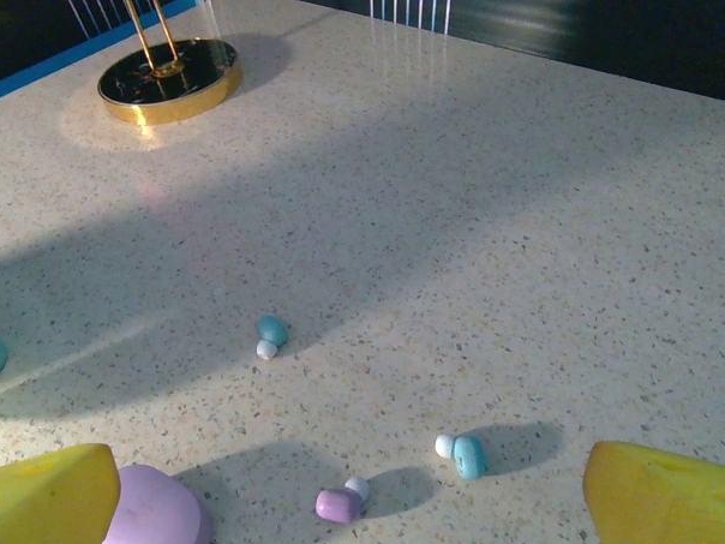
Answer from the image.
[request] Is the gripper to the right or left of the closed purple case near 155,522 in the image?
[reply] Right.
[request] Which way along the image's horizontal axis does the purple earbud near 341,502 need to go to meet the closed purple case near 155,522? Reply with left or right.
[reply] Left.
[request] Considering only down and up in the image, which one backs the gripper off from the purple earbud near 341,502?
[reply] Up.
